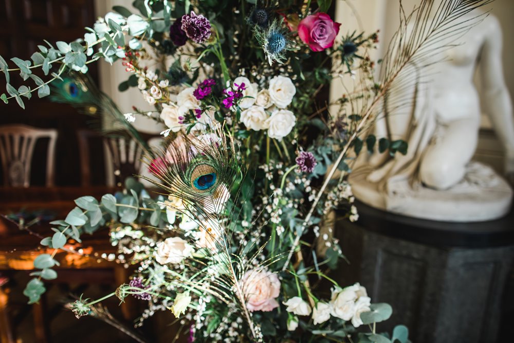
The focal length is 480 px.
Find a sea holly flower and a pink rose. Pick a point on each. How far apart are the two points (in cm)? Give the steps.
Sea holly flower: pixel (274, 41), depth ≈ 64.3 cm
Pink rose: pixel (318, 31), depth ≈ 67.8 cm
Difference in the image plane ≈ 6.7 cm
Depth difference = 67.8 - 64.3 = 3.5 cm
Straight-line distance = √(difference in the image plane² + depth difference²) = √(6.7² + 3.5²) = 7.6 cm
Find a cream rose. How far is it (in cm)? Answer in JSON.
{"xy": [261, 290], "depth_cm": 71.0}
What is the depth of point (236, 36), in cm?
81.9
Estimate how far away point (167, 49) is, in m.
0.841
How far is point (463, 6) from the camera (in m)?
0.658
